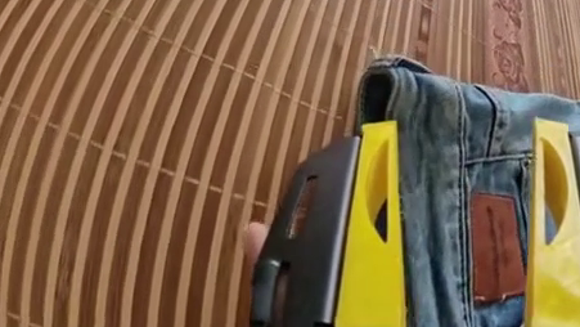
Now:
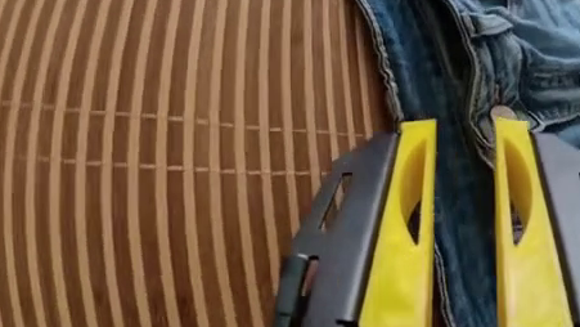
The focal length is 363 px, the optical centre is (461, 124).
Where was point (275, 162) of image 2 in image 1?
out of view
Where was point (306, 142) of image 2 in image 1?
out of view
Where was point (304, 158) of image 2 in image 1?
out of view
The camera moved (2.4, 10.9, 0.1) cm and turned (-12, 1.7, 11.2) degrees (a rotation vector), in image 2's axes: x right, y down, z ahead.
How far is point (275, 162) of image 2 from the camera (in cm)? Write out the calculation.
In image 1: out of view, so can't triangulate
Estimated depth ≈ 18.3 cm
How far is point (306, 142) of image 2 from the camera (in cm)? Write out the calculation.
In image 1: out of view, so can't triangulate
Estimated depth ≈ 19.9 cm
